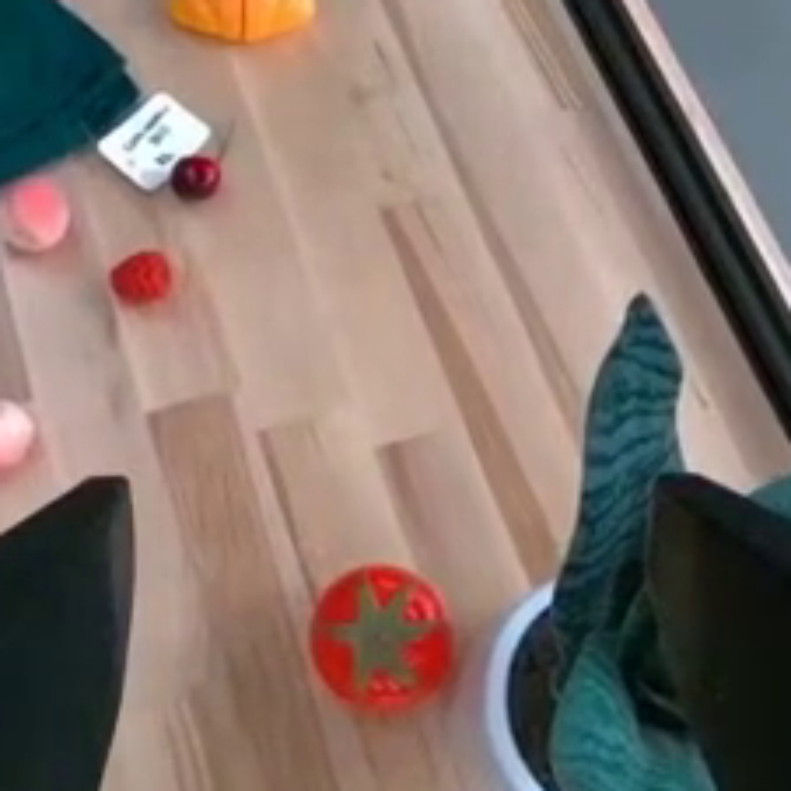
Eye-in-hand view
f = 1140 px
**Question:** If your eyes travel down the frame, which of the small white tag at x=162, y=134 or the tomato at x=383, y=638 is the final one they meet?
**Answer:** The tomato.

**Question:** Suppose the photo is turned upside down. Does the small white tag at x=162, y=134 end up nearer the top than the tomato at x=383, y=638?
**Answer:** No.

